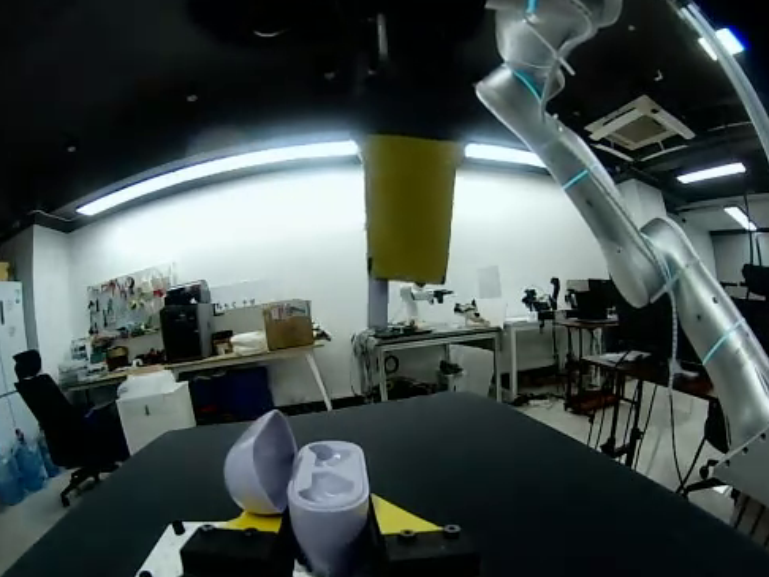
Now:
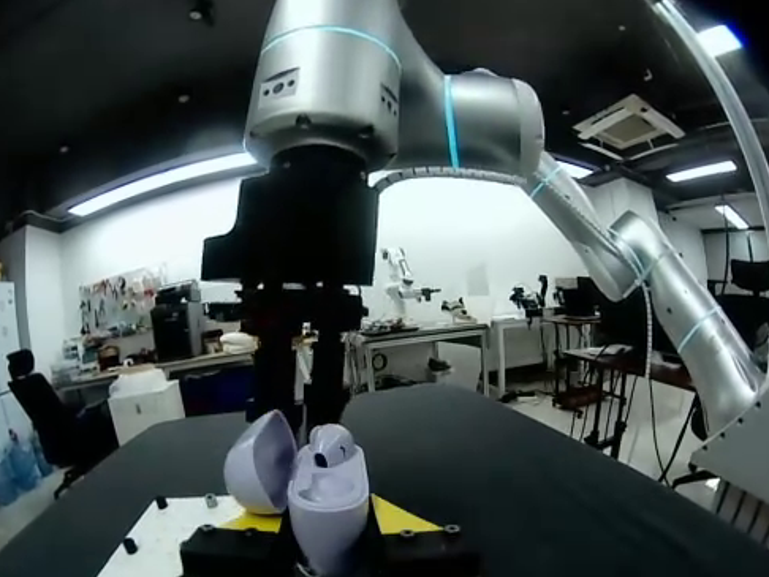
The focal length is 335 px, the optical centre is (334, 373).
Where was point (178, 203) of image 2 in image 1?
[187, 202]
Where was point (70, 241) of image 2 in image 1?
[78, 240]
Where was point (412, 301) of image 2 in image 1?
[424, 303]
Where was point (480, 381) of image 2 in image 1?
[492, 384]
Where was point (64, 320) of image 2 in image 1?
[72, 320]
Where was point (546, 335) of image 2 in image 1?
[558, 338]
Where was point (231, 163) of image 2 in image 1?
[243, 163]
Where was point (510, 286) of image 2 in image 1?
[522, 289]
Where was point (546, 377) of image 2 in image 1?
[558, 379]
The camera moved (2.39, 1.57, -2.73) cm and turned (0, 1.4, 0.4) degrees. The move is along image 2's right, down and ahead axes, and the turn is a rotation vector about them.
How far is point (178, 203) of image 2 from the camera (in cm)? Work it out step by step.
In image 1: (187, 202)
Lens distortion: too large to triangulate
Depth by eye ≈ 282.5 cm
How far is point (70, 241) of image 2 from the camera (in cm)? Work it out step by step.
In image 1: (78, 240)
Lens distortion: too large to triangulate
Depth by eye ≈ 277.9 cm
